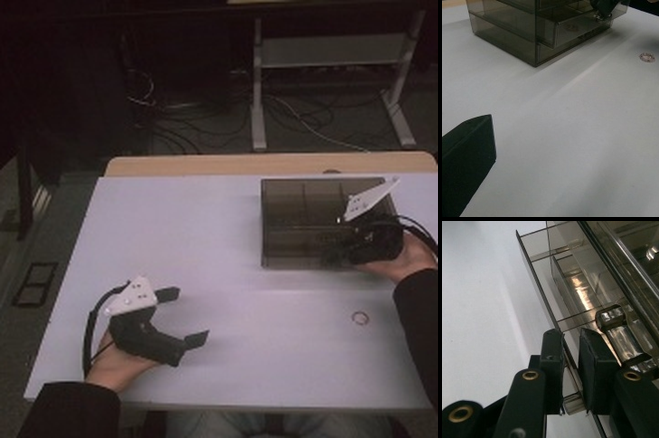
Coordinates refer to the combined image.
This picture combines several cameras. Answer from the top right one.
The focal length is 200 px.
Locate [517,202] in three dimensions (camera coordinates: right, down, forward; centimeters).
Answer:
(-2.4, 6.9, 14.7)

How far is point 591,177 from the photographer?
6.42 inches

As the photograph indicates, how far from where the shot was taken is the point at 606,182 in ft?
0.53

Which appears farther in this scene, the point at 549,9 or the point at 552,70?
the point at 552,70

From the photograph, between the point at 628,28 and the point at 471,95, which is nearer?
the point at 471,95

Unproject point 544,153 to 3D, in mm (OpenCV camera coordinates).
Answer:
(-5, 40, 178)

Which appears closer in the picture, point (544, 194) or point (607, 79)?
point (544, 194)

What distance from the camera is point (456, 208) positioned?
0.07 m

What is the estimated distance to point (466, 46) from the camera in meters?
0.30

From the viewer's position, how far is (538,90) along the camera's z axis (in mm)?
239

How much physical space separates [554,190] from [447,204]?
102 mm

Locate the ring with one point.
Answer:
(646, 57)

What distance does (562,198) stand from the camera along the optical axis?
15.0 centimetres

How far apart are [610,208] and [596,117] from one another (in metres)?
0.10

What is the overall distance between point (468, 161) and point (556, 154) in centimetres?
11.1

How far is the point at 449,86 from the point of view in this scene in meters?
0.23

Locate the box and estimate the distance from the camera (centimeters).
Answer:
(531, 27), 24.3 centimeters

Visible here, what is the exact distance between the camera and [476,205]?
0.14 m

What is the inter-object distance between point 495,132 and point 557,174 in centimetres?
7.1
